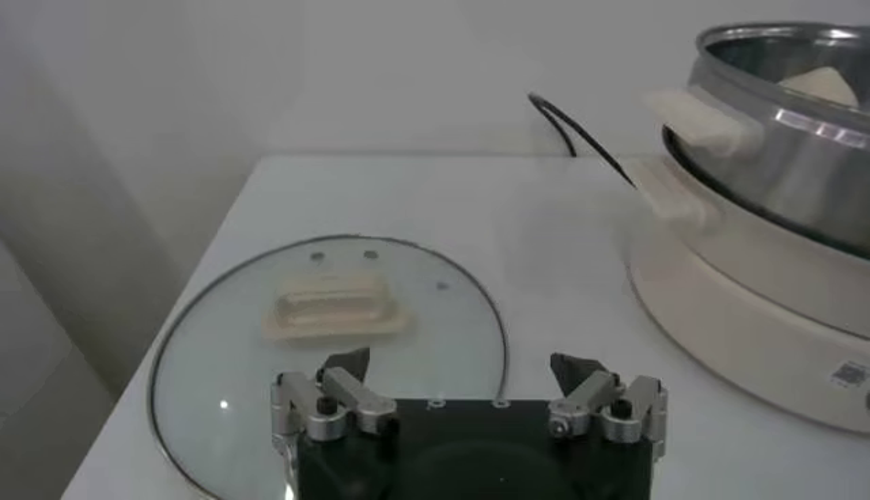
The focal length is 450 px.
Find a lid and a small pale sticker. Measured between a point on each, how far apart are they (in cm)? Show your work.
Lid: at (439, 358), depth ≈ 36.5 cm
Small pale sticker: at (850, 375), depth ≈ 29.8 cm
Gap across the image ≈ 27.6 cm
Depth gap = 36.5 - 29.8 = 6.7 cm
Straight-line distance = sqrt(gap across the image^2 + depth gap^2) = sqrt(27.6^2 + 6.7^2) = 28.4 cm
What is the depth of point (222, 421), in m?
0.31
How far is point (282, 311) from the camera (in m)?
0.35
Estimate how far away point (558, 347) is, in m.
0.39
